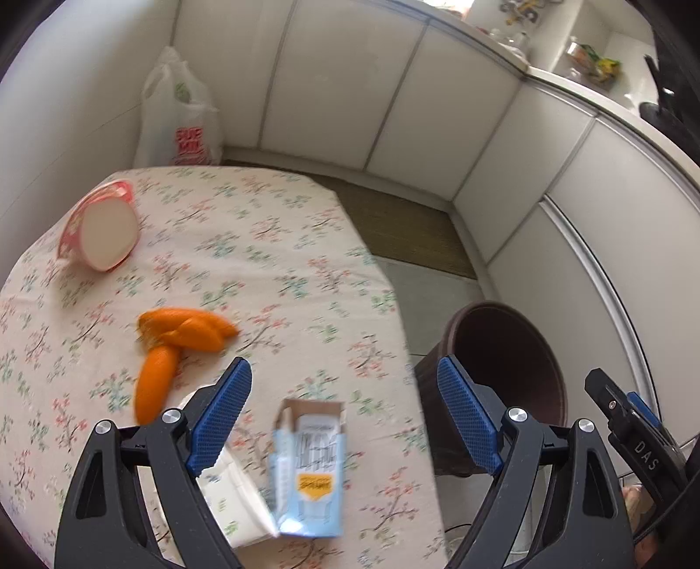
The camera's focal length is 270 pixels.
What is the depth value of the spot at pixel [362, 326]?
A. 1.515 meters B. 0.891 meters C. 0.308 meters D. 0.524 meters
C.
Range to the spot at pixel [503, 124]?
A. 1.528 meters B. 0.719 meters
B.
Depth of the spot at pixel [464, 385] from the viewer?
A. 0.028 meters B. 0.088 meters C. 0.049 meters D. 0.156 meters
B.
